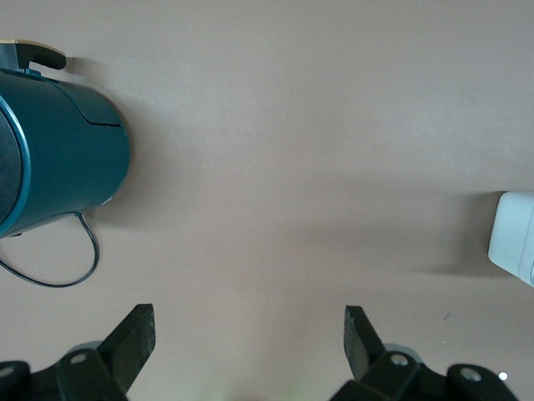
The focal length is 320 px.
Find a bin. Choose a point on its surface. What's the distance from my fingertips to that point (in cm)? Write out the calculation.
Where the fingertips would meet: pixel (249, 326), depth ≈ 16.4 cm
Bin: pixel (513, 238), depth ≈ 55.8 cm
Forward = object depth - fingertip depth = 55.8 - 16.4 = 39.4 cm
Right of the fingertips ≈ 43.5 cm
Down from the fingertips ≈ -0.2 cm
Straight-line distance = √(forward² + right² + down²) = √(39.4² + 43.5² + (-0.2)²) = 58.7 cm
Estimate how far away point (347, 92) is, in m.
0.58
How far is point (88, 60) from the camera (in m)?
0.57
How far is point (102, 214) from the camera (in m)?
0.63
